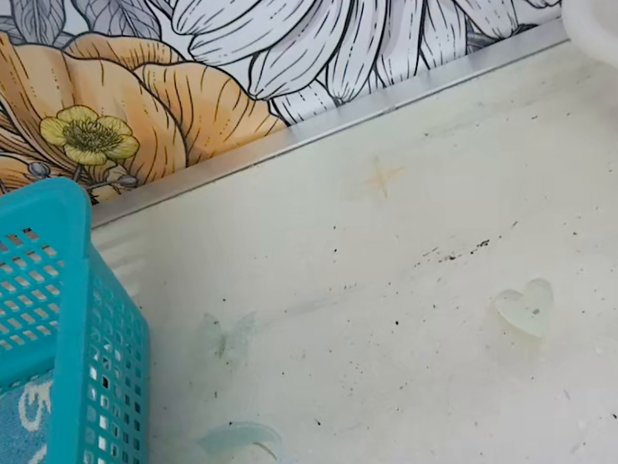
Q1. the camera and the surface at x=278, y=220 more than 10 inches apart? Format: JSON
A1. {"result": true}

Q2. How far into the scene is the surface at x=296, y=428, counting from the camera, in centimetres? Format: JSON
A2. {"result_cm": 32.8}

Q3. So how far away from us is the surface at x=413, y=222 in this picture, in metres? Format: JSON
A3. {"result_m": 0.365}

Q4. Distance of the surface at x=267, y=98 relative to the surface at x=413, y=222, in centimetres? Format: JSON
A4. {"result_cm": 16.2}

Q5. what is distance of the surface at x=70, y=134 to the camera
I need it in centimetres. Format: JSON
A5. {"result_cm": 47.0}

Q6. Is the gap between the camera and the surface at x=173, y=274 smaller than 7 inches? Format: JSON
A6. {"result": false}

